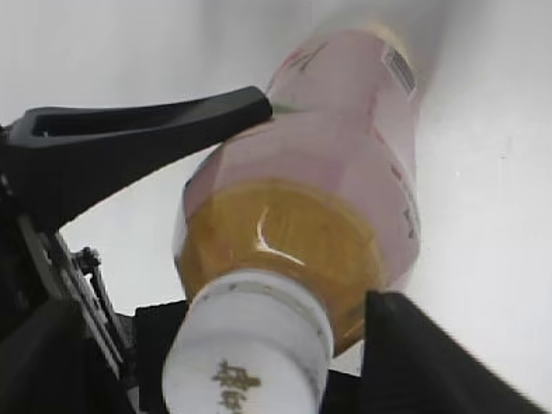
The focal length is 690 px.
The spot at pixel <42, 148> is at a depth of 0.180 meters.
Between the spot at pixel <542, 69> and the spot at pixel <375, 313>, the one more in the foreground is the spot at pixel <375, 313>.
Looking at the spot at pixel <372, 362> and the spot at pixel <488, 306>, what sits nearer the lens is the spot at pixel <372, 362>.
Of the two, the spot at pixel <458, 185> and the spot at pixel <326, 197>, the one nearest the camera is the spot at pixel <326, 197>.
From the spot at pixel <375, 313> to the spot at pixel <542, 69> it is 0.237 meters.
